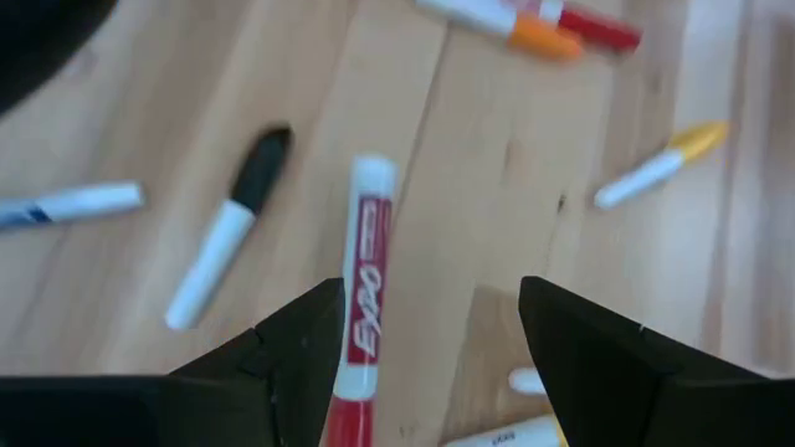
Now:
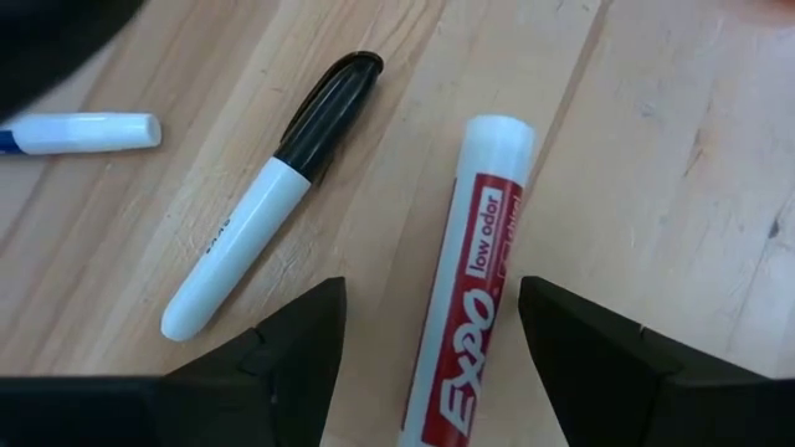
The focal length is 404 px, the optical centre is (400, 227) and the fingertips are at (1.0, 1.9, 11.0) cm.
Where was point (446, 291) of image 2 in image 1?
[350, 269]
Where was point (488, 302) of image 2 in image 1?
[376, 273]
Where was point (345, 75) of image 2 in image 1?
[269, 143]
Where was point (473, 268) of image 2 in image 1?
[364, 254]
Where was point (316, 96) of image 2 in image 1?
[252, 157]
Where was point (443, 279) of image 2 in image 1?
[348, 263]
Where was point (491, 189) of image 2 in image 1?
[369, 204]
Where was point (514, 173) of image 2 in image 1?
[384, 193]
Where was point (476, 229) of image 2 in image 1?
[363, 230]
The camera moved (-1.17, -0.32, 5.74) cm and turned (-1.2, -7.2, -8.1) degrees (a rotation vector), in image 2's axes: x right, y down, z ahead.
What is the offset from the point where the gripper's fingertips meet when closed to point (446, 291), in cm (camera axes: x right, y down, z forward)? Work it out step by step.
Same point in image 1: (350, 269)
Lens distortion: small
Without the rotation = (350, 269) rotated by (1.2, 7.2, 8.1) degrees = (396, 256)
Disparity in x = 396 - 446 = -50 px
Pixels from centre = 396 - 400 = -4 px
Depth = (focal length * move right - pixels from centre * move ahead) / disparity = (404 * (-1.17) - (-4) * 5.74) / (-50) = (-472.68 - (-22.96)) / (-50) = -449.72 / (-50) = 9.0 cm
Right of the camera = (x - centre x) * depth / focal length = (446 - 400) * 9.0 / 404 = 1.0 cm
Down from the camera = (y - centre y) * depth / focal length = (291 - 227) * 9.0 / 404 = 1.4 cm
Offset = (right, down, depth) - fingertips = (1.0, 1.4, 9.0) - (1.0, 1.9, 11.0) = (0.0, -0.5, -2.0) cm
Would the fingertips close on that exact spot? maybe
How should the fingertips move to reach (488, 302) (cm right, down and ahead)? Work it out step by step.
Same point in image 1: (376, 273)
Lens distortion: small
Without the rotation = (376, 273) rotated by (1.2, 7.2, 8.1) degrees = (421, 264)
Disparity in x = 421 - 488 = -67 px
Pixels from centre = 421 - 400 = 21 px
Depth = (focal length * move right - pixels from centre * move ahead) / disparity = (404 * (-1.17) - 21 * 5.74) / (-67) = (-472.68 - 120.54) / (-67) = -593.22 / (-67) = 8.9 cm
Right of the camera = (x - centre x) * depth / focal length = (488 - 400) * 8.9 / 404 = 1.9 cm
Down from the camera = (y - centre y) * depth / focal length = (302 - 227) * 8.9 / 404 = 1.7 cm
Offset = (right, down, depth) - fingertips = (1.9, 1.7, 8.9) - (1.0, 1.9, 11.0) = (0.9, -0.2, -2.1) cm
Would the fingertips close on that exact spot? yes
